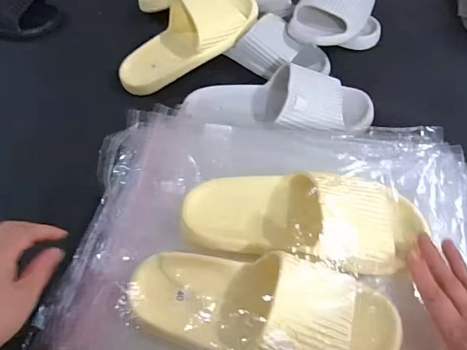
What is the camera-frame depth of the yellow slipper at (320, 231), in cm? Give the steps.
Edges: (186, 195), (428, 233)
Actual size across the line of sight ~ 26.0 cm
Size in the image = sqrt((428 - 186)**2 + (233 - 195)**2) = 245 px
Focal length ~ 380 px
Depth = focal length * actual size / size in the image = 380 * 26.0 / 245 = 40.3 cm
